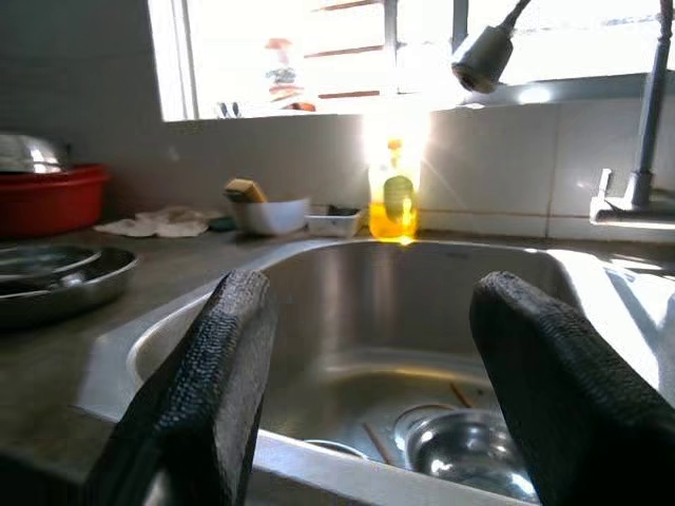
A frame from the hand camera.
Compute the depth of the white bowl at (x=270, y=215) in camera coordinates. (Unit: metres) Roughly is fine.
0.65 metres from the camera.

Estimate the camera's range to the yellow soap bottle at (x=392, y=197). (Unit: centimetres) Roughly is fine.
62 centimetres from the camera.

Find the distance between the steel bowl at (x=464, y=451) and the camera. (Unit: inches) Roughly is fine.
Somewhere near 18 inches.

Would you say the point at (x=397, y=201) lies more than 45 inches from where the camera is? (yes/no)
No.

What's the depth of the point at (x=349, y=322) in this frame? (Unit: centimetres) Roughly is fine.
That's 63 centimetres.

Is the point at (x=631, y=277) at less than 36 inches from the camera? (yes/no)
Yes.

